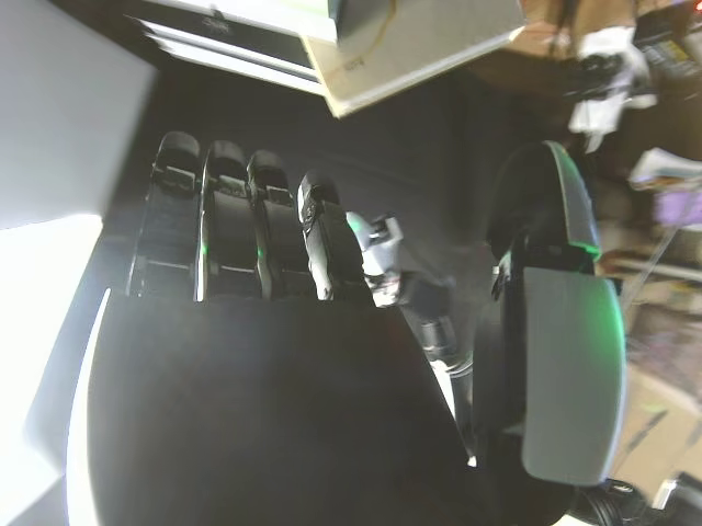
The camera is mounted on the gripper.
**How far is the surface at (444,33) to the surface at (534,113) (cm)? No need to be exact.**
80 cm

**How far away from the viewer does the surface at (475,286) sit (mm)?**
882 mm

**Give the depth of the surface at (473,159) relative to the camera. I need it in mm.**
846 mm

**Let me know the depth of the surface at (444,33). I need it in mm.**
231 mm

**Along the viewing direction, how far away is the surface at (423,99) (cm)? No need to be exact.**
78 cm

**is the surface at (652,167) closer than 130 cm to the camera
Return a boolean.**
true

